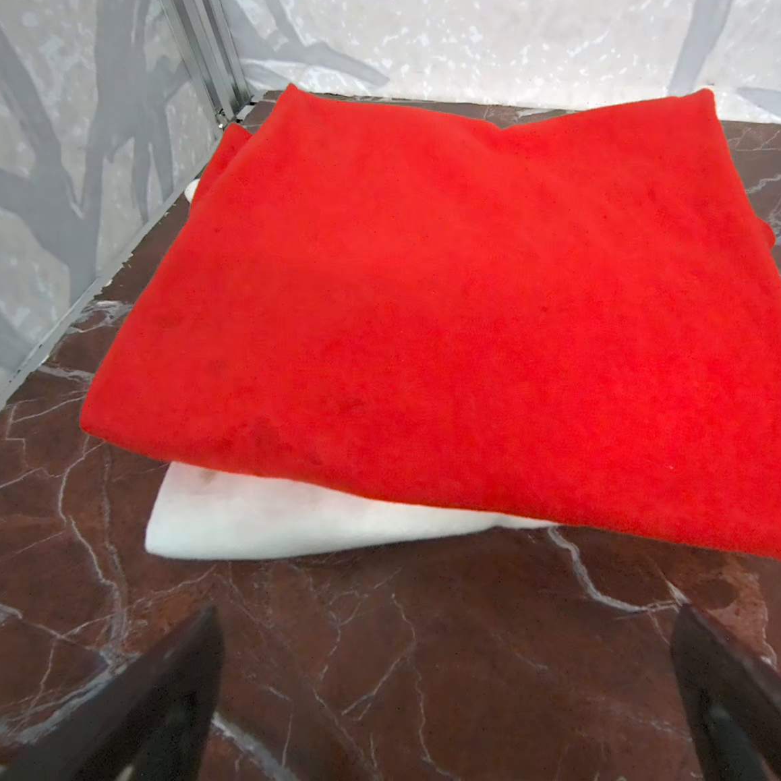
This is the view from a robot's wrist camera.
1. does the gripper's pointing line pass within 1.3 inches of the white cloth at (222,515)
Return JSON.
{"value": false}
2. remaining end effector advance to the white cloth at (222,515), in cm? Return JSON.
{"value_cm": 5}
